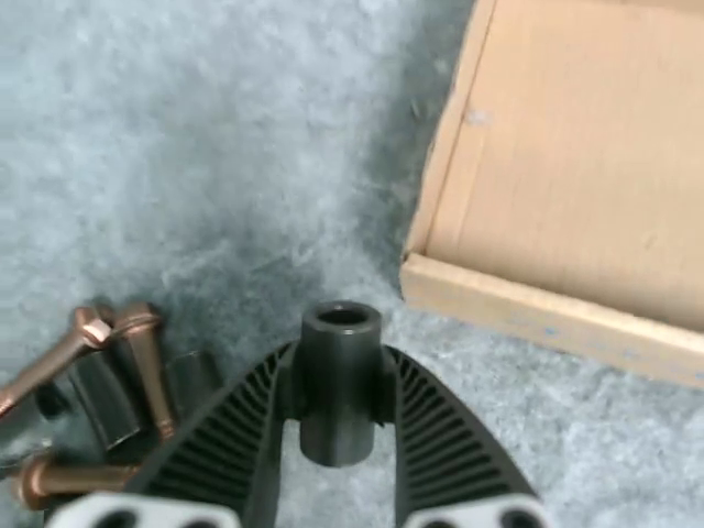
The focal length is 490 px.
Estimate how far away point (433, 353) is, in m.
0.17
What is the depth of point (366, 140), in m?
0.20
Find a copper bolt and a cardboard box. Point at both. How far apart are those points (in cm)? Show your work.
Copper bolt: pixel (91, 329), depth ≈ 17.8 cm
Cardboard box: pixel (556, 237), depth ≈ 18.1 cm
Gap in the image plane ≈ 17.0 cm
Depth gap = 18.1 - 17.8 = 0.3 cm
Total distance = √(gap in the image plane² + depth gap²) = √(17.0² + 0.3²) = 17.0 cm
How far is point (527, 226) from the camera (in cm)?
18.4
